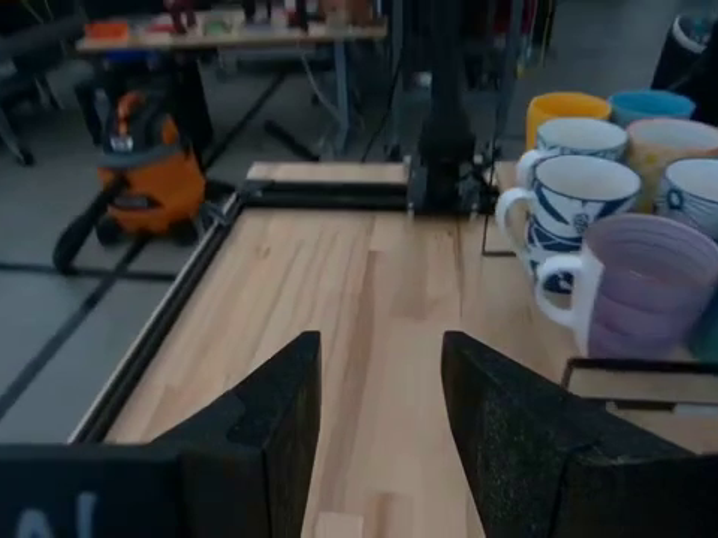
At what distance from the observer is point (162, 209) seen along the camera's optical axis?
2313 mm

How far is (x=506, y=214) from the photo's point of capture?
1.412ft

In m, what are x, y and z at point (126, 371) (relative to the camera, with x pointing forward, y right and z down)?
(0.582, -0.285, 0.126)

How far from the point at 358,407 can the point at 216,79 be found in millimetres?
4774

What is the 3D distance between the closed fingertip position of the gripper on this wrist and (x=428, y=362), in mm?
497

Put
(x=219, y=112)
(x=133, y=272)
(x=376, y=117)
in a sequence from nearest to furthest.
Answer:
(x=133, y=272) < (x=376, y=117) < (x=219, y=112)

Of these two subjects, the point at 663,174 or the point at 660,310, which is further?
the point at 663,174

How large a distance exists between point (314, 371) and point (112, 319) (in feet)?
7.03

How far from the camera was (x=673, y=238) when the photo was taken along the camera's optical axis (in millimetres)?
355

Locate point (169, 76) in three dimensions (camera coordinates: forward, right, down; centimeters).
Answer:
(290.9, -115.0, -116.7)

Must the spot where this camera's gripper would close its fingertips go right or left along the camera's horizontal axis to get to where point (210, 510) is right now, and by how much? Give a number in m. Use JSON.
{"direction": "left", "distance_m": 0.020}

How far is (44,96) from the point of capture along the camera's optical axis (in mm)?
4062

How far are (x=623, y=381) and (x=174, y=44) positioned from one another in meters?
3.12

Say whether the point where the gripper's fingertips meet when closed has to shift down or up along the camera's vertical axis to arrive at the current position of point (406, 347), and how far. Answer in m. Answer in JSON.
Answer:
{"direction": "down", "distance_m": 0.079}

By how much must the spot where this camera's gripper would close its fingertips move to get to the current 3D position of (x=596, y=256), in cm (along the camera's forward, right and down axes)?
(22.8, 15.7, -2.9)

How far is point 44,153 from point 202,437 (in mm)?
4097

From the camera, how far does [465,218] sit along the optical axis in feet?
2.77

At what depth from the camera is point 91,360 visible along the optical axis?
5.865 feet

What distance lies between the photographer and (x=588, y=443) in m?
0.06

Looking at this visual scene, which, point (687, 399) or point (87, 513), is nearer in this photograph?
point (87, 513)

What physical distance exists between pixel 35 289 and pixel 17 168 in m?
1.57

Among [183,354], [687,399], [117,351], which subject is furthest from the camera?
[117,351]

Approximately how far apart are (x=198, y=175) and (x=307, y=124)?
54.19 inches

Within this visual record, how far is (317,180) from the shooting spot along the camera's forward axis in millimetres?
965

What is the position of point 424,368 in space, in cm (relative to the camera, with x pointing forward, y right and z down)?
(58.6, 7.8, 12.0)

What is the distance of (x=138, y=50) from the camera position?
2.89 meters
